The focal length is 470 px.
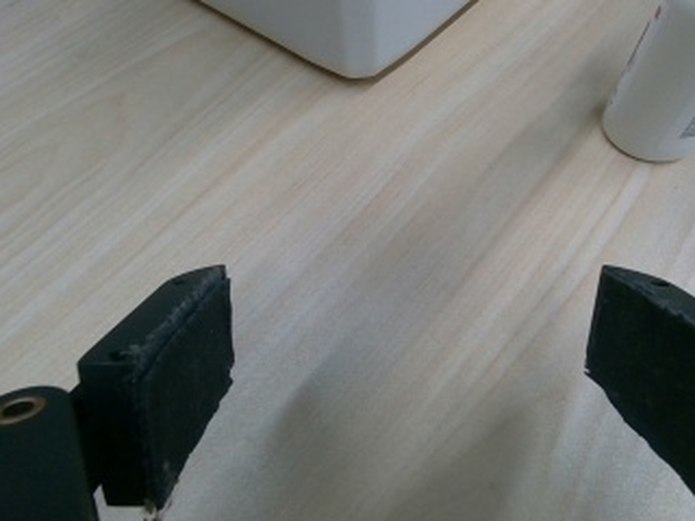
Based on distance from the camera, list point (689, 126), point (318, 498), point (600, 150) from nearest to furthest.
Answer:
point (318, 498), point (689, 126), point (600, 150)

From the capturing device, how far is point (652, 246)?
5.40 inches

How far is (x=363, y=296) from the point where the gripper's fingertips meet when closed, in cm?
2.7

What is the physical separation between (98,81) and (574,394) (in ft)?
0.667

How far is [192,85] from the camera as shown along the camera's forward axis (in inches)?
7.30

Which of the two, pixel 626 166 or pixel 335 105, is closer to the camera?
pixel 626 166

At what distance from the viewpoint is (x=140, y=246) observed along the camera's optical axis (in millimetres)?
152

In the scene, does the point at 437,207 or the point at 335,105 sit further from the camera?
the point at 335,105

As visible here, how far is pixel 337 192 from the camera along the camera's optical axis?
6.13 inches

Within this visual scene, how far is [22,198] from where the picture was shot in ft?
0.545

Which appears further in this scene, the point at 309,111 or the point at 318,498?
the point at 309,111

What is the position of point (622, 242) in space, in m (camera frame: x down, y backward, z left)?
(-0.006, -0.139, -0.083)

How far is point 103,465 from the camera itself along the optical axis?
0.066 meters

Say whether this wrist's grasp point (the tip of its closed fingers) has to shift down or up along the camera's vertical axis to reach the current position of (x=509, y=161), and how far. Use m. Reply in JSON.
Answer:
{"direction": "up", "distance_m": 0.041}

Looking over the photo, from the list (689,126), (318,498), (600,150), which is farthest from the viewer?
(600,150)

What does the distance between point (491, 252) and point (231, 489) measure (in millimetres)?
96

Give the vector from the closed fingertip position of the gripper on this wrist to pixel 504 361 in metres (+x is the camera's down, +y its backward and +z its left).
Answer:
(0.020, -0.012, -0.028)

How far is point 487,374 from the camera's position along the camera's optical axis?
4.88 inches

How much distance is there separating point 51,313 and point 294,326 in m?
0.074

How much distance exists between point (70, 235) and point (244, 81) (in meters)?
0.084

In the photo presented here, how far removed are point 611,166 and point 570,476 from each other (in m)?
0.099

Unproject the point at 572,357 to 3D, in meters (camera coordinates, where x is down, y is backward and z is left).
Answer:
(0.026, -0.124, -0.061)

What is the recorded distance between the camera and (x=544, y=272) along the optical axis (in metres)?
0.136

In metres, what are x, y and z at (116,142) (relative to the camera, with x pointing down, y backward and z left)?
(-0.043, -0.175, 0.084)

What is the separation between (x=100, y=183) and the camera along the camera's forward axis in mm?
166

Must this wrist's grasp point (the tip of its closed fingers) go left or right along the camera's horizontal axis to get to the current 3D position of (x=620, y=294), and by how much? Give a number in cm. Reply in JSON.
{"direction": "right", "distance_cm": 3.5}
